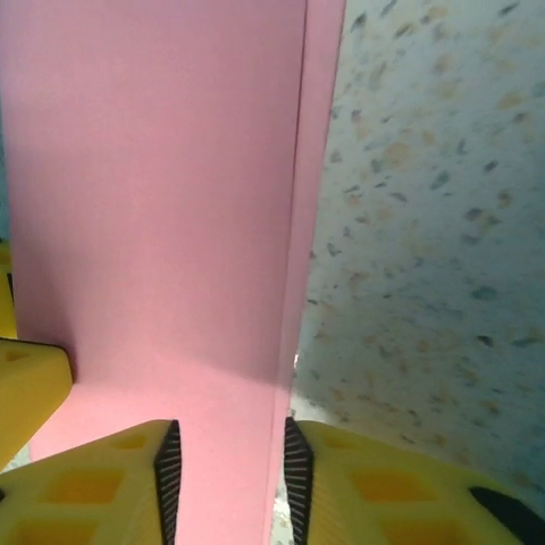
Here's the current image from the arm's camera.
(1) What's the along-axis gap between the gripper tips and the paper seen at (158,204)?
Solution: Depth-wise, along the approach, the paper seen at (158,204) lies in front of the fingers by 3.2 centimetres.
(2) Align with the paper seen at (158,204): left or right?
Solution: The lateral correction needed for the paper seen at (158,204) is to the left.
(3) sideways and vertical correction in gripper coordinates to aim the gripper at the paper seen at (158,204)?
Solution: The in-plane displacement from the gripper axis to the paper seen at (158,204) amounts to 1.7 centimetres to the left and 4.1 centimetres up.
